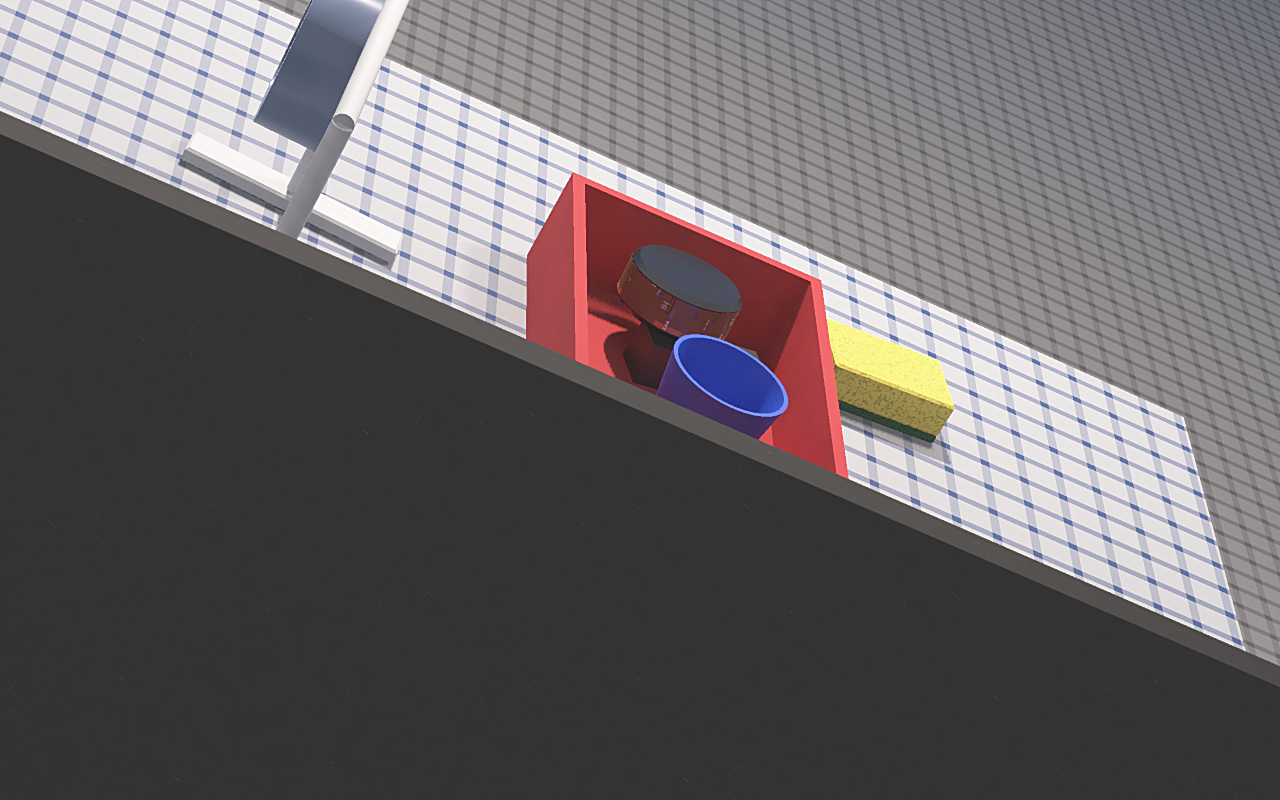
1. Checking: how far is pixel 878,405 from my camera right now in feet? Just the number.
8.2
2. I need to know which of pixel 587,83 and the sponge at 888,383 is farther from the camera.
pixel 587,83
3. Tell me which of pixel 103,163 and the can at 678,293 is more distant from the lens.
can at 678,293
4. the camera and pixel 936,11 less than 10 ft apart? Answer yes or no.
No
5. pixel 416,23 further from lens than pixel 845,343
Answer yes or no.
Yes
